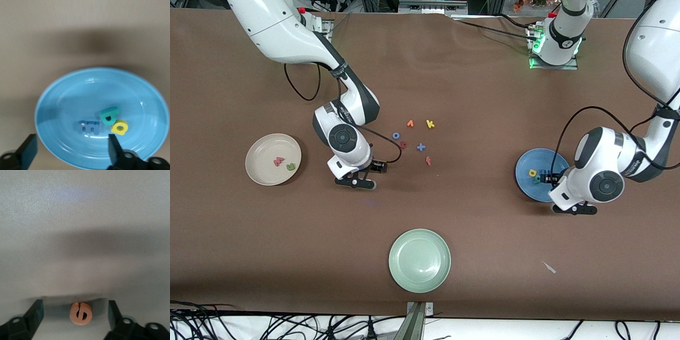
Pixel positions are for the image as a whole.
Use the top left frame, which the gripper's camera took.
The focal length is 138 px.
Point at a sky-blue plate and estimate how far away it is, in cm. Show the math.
Pixel: (73, 92)
Opposite edges: (37, 132), (165, 102)
Size in the image = sqrt((165 - 37)^2 + (132 - 102)^2) = 131 px
Physical size ≈ 19.3 cm
Distance from the camera = focal length * physical size / size in the image = 138 * 19.3 / 131 = 20.3 cm
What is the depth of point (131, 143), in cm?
23.6
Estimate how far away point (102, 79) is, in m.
0.191
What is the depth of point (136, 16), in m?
0.163
